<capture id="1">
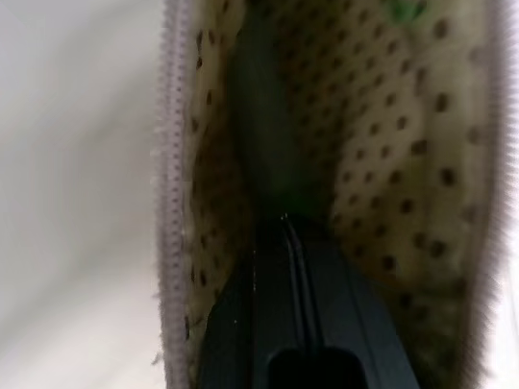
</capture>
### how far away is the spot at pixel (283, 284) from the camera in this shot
The spot at pixel (283, 284) sits about 0.065 m away.

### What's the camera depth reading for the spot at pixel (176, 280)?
Around 0.066 m.

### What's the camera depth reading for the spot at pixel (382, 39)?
Estimated at 0.096 m.

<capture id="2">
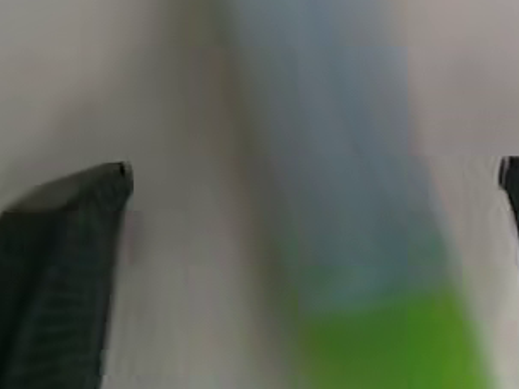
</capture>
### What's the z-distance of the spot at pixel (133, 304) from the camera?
0.100 m or so.

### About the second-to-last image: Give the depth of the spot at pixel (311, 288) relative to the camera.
Depth: 0.065 m.

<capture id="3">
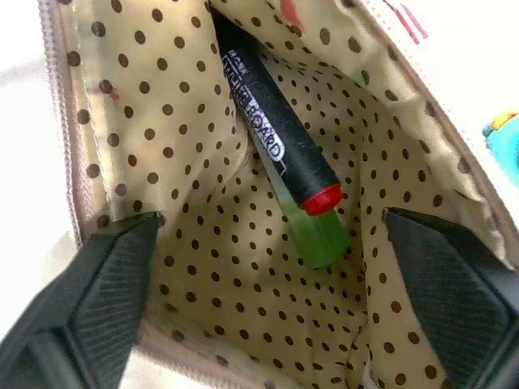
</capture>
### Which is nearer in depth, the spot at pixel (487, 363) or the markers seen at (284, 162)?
That would be the spot at pixel (487, 363).

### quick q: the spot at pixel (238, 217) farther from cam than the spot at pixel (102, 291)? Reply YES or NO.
YES

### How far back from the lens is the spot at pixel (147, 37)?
0.091 m or so.

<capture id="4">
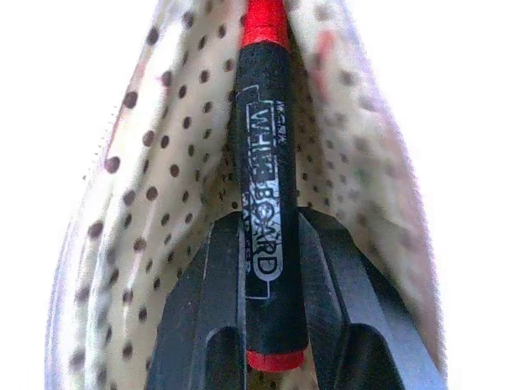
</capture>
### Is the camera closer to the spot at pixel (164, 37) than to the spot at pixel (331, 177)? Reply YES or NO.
YES

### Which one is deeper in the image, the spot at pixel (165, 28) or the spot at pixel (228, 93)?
The spot at pixel (228, 93) is deeper.

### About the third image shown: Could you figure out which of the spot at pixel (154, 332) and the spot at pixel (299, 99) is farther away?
My answer is the spot at pixel (299, 99).

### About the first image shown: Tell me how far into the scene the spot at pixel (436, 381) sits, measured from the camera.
About 0.065 m from the camera.

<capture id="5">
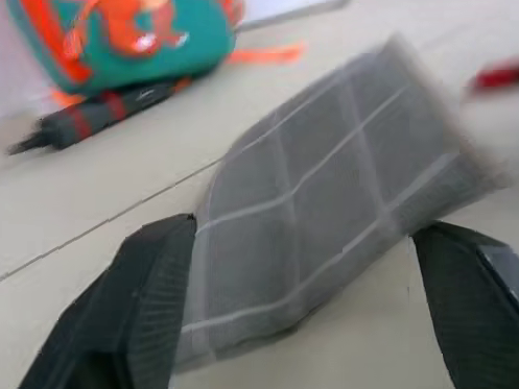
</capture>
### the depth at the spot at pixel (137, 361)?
Approximately 0.061 m.

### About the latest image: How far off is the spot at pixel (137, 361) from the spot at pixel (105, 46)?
Approximately 0.368 m.

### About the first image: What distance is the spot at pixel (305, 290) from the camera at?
0.065 m from the camera.

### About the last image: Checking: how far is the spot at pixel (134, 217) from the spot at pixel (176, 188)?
roughly 0.029 m

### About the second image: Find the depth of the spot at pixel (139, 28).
That's 0.107 m.

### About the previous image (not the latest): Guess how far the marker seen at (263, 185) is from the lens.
0.090 m from the camera.

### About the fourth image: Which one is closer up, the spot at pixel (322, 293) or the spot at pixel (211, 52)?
The spot at pixel (322, 293), by the look of it.

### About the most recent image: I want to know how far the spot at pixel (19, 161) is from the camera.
About 0.386 m.

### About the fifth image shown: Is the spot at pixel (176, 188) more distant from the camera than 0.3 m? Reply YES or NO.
NO

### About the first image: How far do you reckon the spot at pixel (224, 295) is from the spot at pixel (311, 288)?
About 0.015 m apart.

